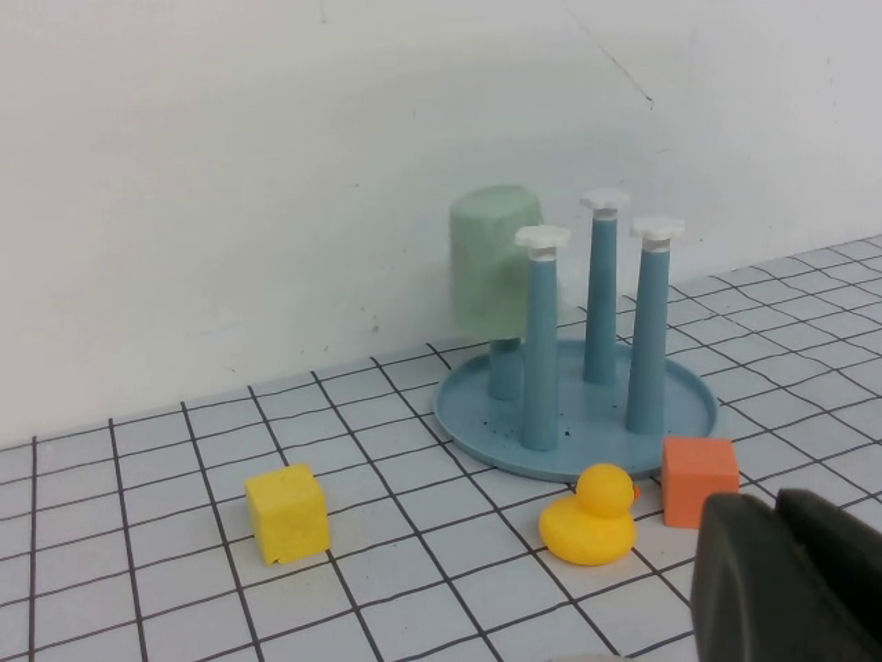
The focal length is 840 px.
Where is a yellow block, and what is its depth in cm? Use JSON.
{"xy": [285, 499], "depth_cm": 42.4}
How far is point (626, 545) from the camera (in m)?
0.423
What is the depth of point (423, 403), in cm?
59.0
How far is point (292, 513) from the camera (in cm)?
42.4
